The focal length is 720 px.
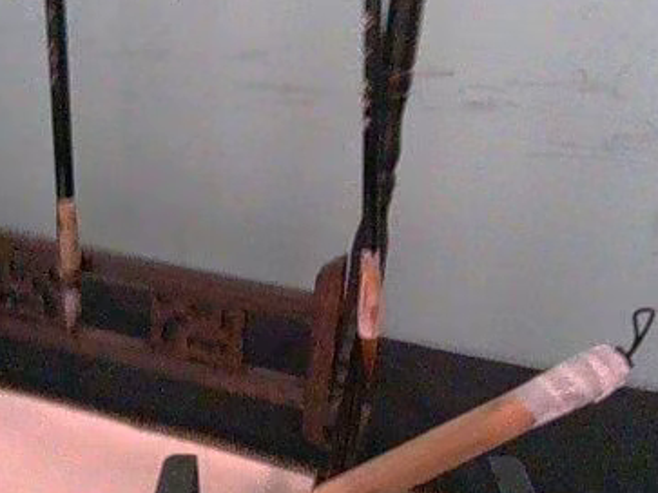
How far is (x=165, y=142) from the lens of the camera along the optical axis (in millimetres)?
487

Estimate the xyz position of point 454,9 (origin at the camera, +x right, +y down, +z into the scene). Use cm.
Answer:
(7.1, -13.5, 40.9)

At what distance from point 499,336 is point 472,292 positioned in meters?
0.036

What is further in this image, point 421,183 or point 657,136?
point 421,183

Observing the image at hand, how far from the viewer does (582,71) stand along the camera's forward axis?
404 mm

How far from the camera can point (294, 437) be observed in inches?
15.29

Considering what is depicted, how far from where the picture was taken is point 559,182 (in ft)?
1.413

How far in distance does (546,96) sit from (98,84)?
292 mm

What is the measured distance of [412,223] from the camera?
0.464 m

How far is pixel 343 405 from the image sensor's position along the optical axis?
0.312m

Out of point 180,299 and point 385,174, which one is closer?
point 385,174

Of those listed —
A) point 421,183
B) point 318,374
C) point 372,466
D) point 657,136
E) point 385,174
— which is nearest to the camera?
point 372,466

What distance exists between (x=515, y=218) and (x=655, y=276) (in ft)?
0.297

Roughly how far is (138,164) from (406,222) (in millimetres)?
192

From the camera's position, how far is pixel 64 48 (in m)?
0.292

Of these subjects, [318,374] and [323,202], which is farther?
[323,202]

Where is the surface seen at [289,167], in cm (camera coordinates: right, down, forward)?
(-2.6, -5.2, 47.1)

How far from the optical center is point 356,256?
0.949 ft

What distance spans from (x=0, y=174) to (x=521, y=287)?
0.387m

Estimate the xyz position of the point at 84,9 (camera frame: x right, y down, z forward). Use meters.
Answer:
(-0.162, -0.156, 0.466)

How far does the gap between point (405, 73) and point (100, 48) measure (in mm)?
283

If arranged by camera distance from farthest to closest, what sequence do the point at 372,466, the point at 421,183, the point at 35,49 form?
the point at 35,49 → the point at 421,183 → the point at 372,466

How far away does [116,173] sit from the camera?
50.7cm
